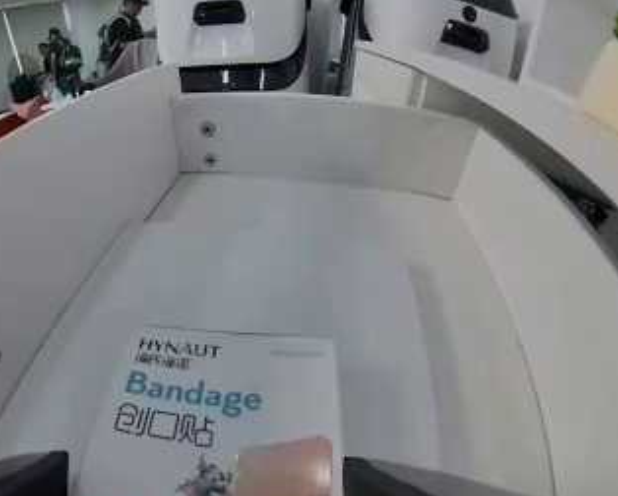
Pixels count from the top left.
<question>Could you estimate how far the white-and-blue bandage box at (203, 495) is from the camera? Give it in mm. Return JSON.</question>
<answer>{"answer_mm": 59}</answer>
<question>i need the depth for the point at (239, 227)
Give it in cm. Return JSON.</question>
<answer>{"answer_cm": 23.2}</answer>
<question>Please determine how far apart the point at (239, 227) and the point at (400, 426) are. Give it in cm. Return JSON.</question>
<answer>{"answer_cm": 17.5}</answer>
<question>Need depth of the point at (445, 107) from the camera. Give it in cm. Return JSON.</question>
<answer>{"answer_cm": 29.4}</answer>
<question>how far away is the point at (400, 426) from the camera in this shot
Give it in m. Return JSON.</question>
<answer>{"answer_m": 0.115}</answer>
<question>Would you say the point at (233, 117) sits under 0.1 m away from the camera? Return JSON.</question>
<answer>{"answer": false}</answer>
